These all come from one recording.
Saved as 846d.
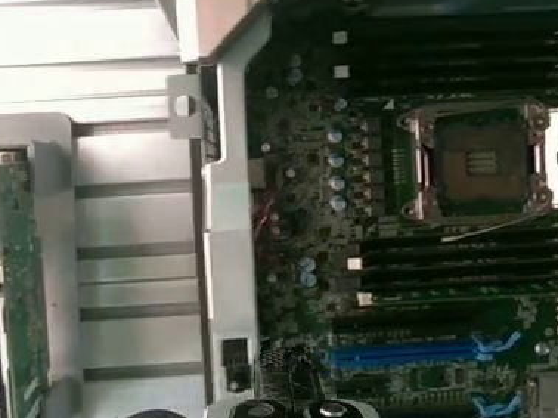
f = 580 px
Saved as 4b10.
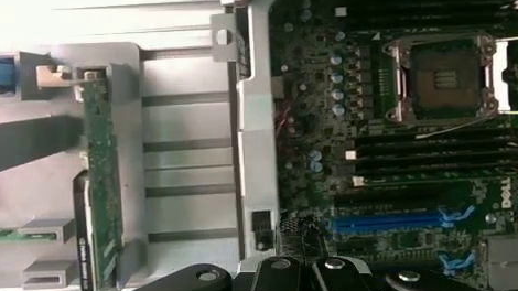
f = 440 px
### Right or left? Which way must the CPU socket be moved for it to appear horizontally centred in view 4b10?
left

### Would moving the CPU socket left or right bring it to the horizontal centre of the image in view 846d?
left

